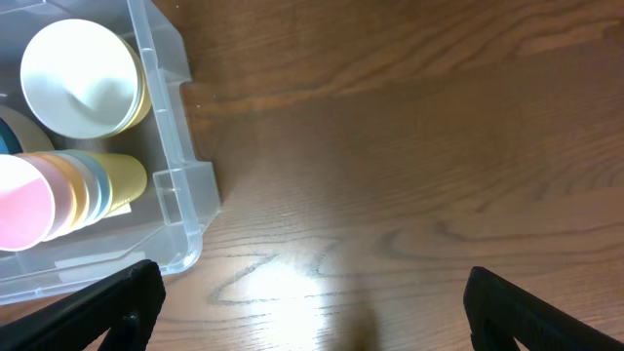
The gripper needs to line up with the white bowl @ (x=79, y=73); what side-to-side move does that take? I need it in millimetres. 253 mm left, approximately.
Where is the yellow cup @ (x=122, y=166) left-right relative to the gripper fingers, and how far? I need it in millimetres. It's 207 mm left.
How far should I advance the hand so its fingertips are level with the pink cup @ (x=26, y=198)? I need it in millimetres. Approximately 139 mm.
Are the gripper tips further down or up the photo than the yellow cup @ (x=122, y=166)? In the photo, the gripper tips appear further down.
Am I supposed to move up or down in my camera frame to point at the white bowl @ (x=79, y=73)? Up, in the image.
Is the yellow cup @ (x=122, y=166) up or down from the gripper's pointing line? Move down.
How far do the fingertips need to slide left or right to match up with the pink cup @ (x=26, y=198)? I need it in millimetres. 219 mm left, approximately.
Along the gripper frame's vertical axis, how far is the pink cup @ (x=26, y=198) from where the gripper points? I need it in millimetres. It's 46 mm down in the gripper's frame.
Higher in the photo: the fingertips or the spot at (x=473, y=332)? The fingertips are higher in the photo.
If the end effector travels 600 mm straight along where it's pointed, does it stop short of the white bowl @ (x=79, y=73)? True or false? false
